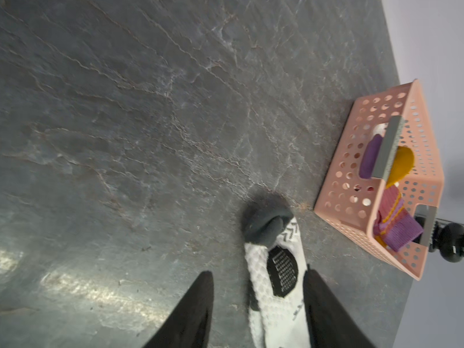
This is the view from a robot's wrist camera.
the basket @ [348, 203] left/right from fingers	11.8 cm to the right.
forward gap from the jaw tips along the tool axis to the basket	14.1 cm.
